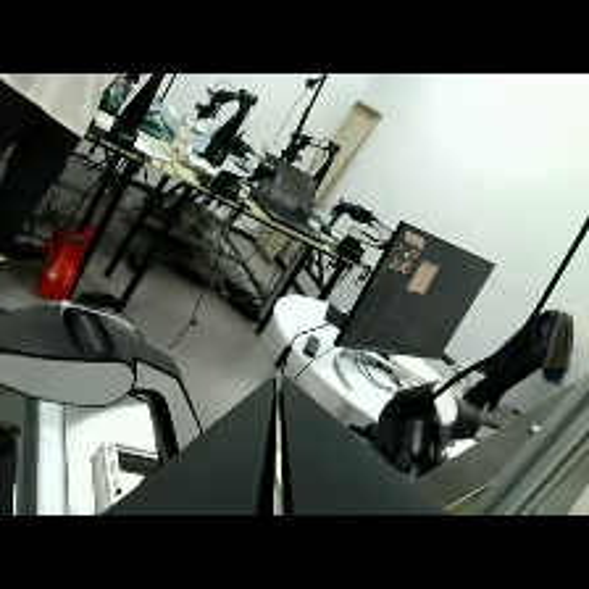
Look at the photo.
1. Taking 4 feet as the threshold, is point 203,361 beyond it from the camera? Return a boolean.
True
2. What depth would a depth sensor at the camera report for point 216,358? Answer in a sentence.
It's roughly 10.5 feet from the lens.
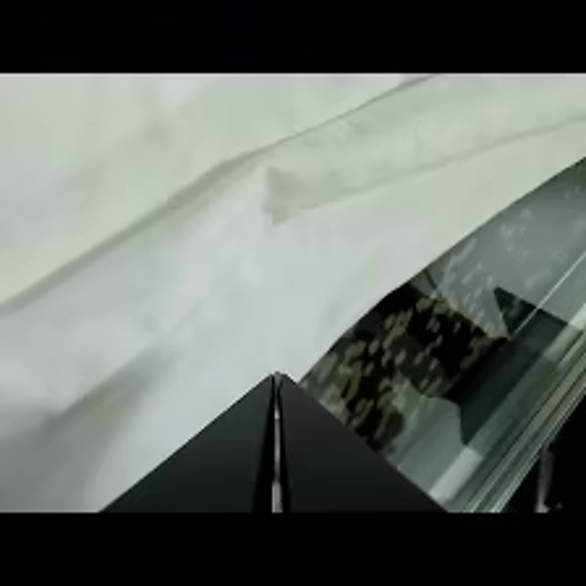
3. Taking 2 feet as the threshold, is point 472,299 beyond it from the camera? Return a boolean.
False
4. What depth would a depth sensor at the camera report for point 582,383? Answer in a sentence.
It's roughly 2.0 feet from the lens.
